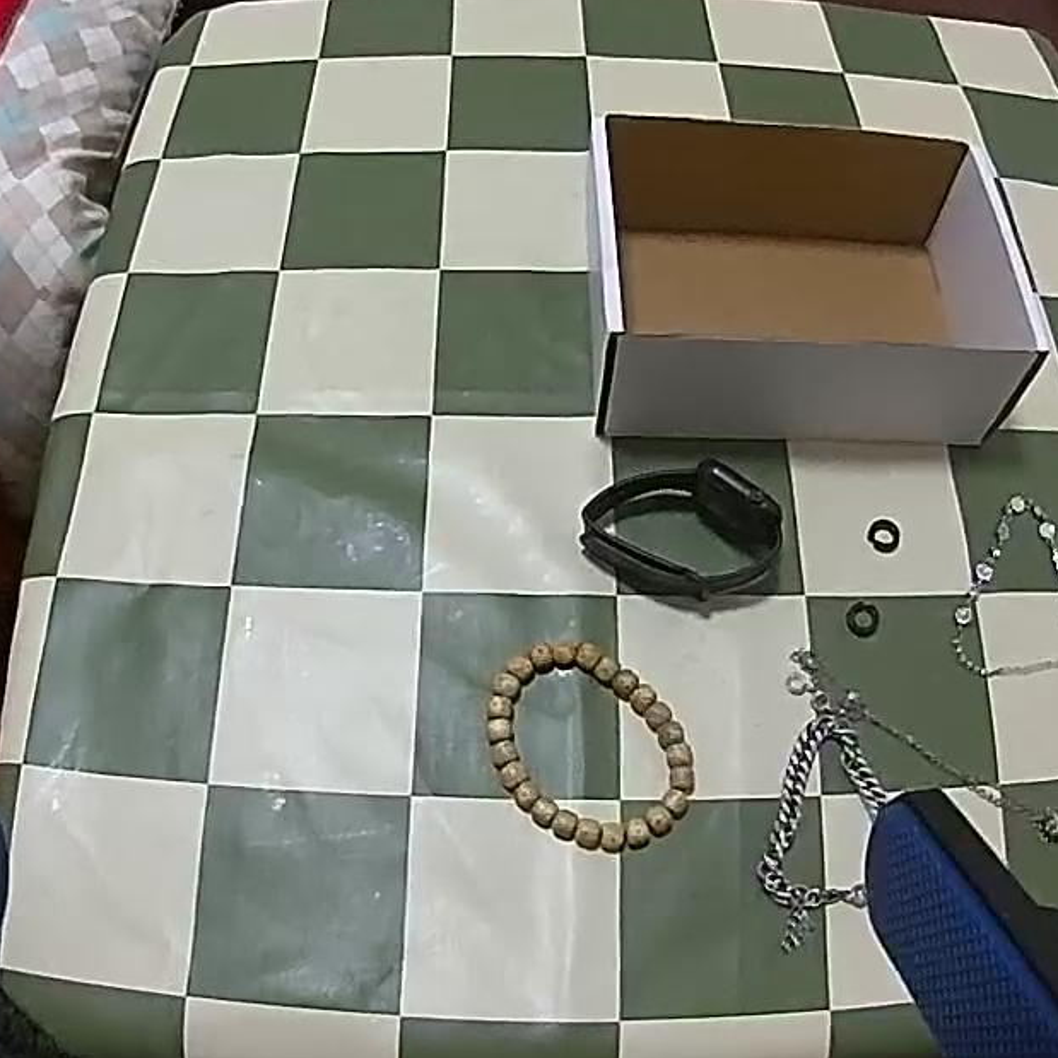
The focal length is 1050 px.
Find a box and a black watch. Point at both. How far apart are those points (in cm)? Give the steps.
Box: pixel (787, 282), depth: about 47.2 cm
Black watch: pixel (730, 506), depth: about 39.6 cm
Gap in the image plane: about 11.8 cm
Depth gap = 47.2 - 39.6 = 7.6 cm
Straight-line distance = sqrt(gap in the image plane^2 + depth gap^2) = sqrt(11.8^2 + 7.6^2) = 14.0 cm
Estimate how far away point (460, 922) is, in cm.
34.9
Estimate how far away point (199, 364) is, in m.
0.468
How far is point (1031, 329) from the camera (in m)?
0.370
